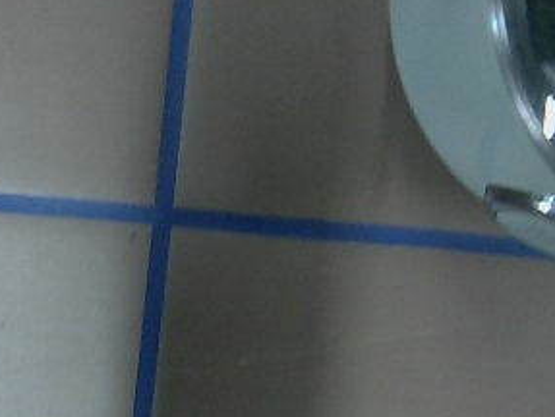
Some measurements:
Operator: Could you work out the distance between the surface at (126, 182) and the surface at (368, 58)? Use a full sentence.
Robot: The Euclidean distance from the surface at (126, 182) to the surface at (368, 58) measures 0.139 m.
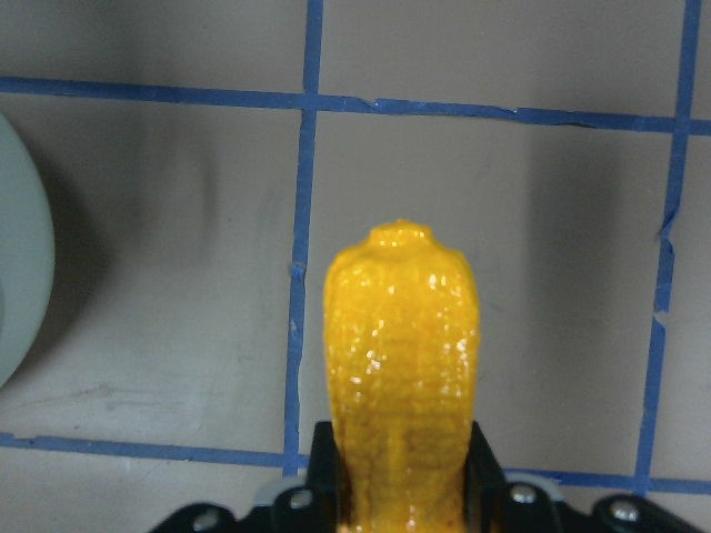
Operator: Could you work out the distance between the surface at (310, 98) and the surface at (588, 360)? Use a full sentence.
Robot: The Euclidean distance from the surface at (310, 98) to the surface at (588, 360) measures 0.248 m.
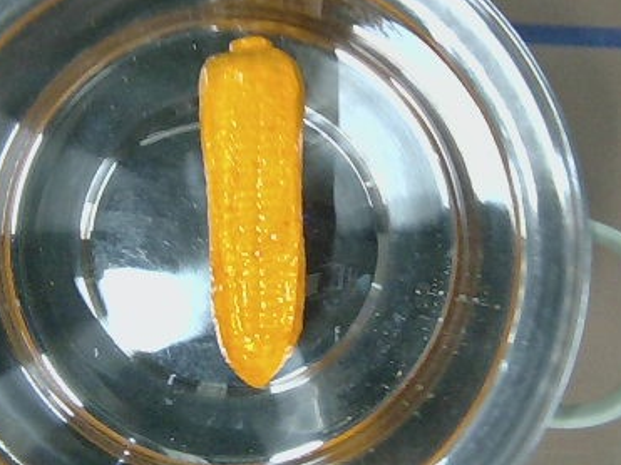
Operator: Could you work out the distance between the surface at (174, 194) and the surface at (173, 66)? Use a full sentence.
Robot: The Euclidean distance from the surface at (174, 194) to the surface at (173, 66) measures 0.056 m.
